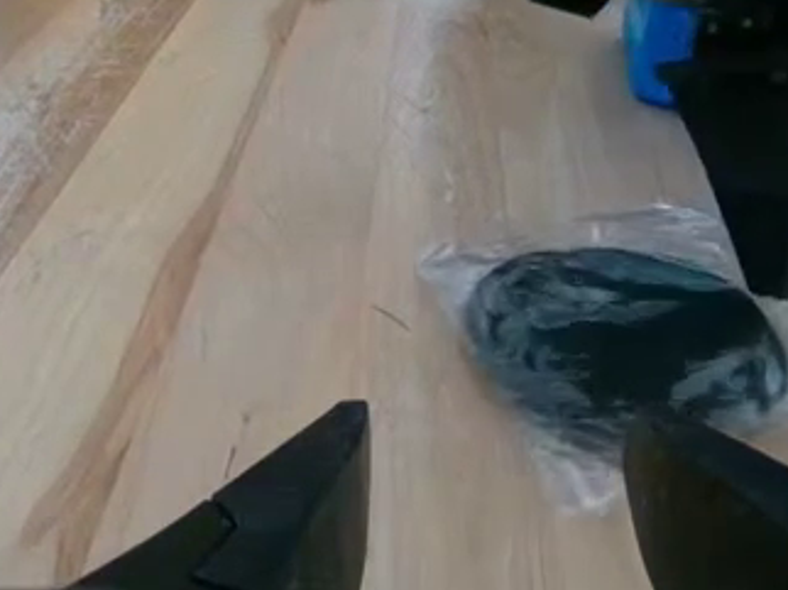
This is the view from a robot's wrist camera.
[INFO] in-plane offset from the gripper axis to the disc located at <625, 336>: Right 47 mm / down 32 mm
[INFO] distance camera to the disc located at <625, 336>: 222 mm
